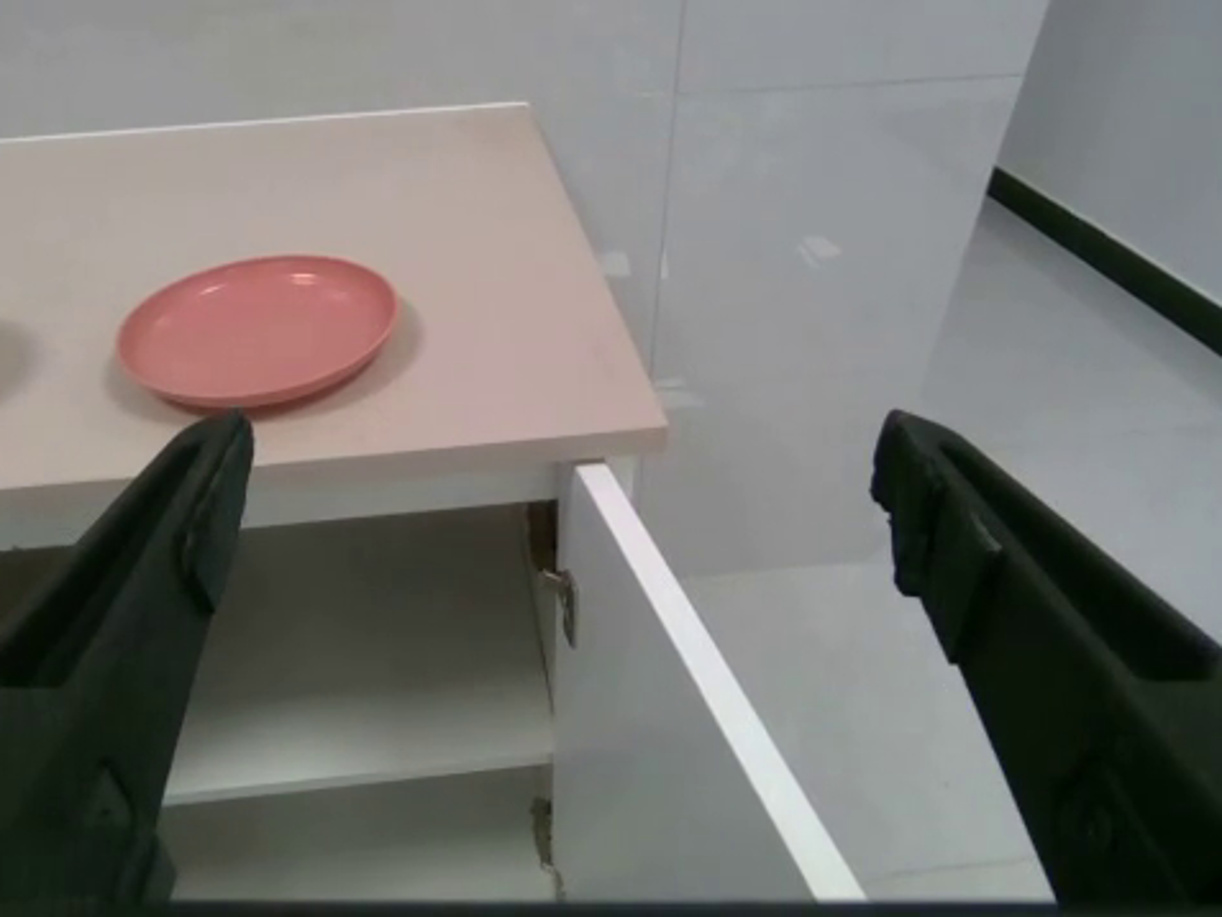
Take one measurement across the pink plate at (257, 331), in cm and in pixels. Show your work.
True size ≈ 16.6 cm
Endpoints: (118, 349), (397, 314)
Apparent size = √((397 - 118)² + (349 - 314)²) = 281 px
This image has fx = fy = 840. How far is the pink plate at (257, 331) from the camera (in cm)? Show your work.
Depth = focal length × true size / apparent size = 840 × 16.6 / 281 = 49.6 cm
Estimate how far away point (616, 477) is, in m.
0.46
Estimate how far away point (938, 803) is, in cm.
103.6
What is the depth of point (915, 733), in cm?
110.5
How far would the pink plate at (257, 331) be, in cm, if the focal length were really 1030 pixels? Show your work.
Depth = focal length × true size / apparent size = 1030 × 16.6 / 281 = 60.8 cm
